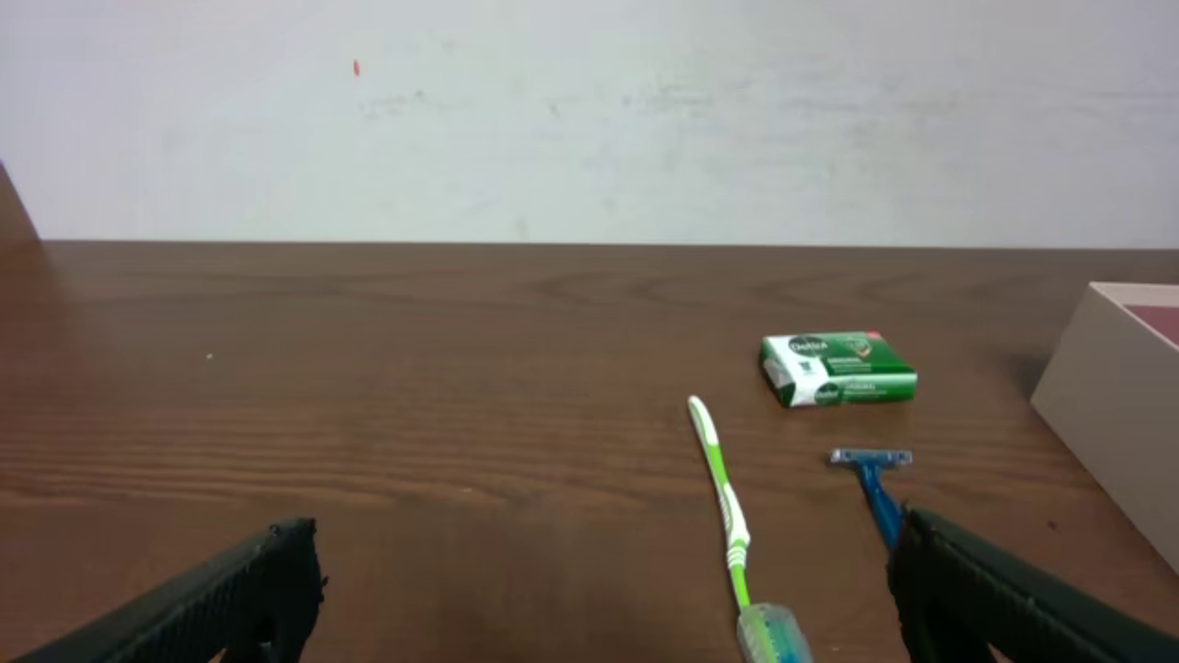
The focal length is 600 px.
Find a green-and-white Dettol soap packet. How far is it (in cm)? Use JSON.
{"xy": [829, 369], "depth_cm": 38.3}
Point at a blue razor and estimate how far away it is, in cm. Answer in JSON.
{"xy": [866, 461], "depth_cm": 33.8}
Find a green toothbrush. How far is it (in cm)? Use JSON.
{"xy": [776, 623], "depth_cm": 25.2}
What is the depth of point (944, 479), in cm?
33.9
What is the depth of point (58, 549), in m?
0.287
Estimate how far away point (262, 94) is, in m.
0.532
